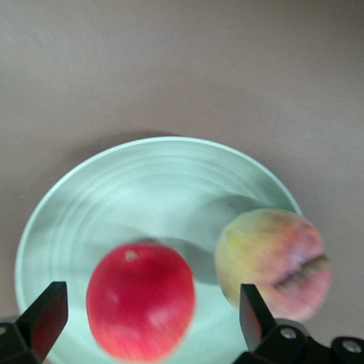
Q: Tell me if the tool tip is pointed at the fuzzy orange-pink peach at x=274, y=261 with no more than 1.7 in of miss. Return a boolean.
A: False
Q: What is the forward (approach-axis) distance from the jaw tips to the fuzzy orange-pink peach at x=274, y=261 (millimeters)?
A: 20
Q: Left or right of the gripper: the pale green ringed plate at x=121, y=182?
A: left
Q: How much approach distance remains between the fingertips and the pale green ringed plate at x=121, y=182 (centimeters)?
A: 6.3
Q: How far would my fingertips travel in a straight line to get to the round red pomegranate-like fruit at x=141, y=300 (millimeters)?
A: 11
